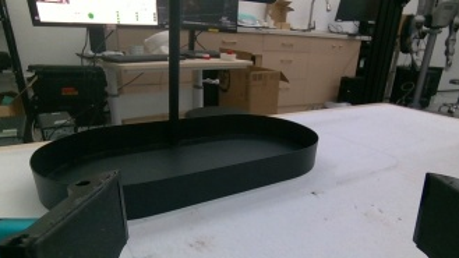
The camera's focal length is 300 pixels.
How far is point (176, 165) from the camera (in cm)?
33.2
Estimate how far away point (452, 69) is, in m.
3.825
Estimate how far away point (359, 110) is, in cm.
63.5
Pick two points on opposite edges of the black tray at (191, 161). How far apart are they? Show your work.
Actual size ≈ 25.2 cm
Edge pixels: (35, 181), (314, 153)
Size in the image = √((314 - 35)² + (181 - 153)²) = 280 px
